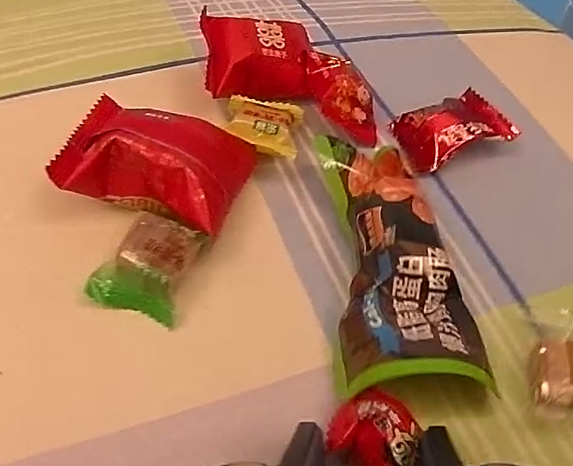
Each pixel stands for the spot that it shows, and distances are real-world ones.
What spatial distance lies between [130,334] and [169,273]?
0.02m

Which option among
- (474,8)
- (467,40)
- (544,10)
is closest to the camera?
(467,40)

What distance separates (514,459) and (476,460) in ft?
0.04

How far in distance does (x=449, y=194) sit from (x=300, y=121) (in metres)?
0.07

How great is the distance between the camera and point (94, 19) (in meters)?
0.33

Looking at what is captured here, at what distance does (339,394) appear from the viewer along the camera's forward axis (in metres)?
0.19

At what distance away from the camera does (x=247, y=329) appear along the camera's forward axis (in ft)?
0.66

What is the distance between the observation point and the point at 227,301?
0.21 m

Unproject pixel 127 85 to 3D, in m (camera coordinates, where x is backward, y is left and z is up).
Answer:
(-0.284, 0.074, 0.068)

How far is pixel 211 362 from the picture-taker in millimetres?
190

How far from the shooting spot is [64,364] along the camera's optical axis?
7.25 inches

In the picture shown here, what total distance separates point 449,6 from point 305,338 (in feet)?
0.89

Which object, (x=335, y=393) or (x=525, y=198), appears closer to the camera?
(x=335, y=393)

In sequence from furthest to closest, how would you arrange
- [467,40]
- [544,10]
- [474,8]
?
1. [544,10]
2. [474,8]
3. [467,40]

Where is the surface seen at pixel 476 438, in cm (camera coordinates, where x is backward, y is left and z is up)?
(-17.9, -5.6, -6.1)

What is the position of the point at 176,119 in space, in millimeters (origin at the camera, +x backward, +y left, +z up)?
(-224, 40, 40)

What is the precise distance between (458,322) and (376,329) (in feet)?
0.08

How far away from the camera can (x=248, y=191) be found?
9.59 inches

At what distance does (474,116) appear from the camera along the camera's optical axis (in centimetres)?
27.3

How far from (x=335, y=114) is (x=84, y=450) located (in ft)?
0.53

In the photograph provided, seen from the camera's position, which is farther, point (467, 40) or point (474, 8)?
point (474, 8)

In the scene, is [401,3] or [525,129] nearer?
[525,129]

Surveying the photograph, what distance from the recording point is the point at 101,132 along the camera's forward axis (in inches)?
8.52
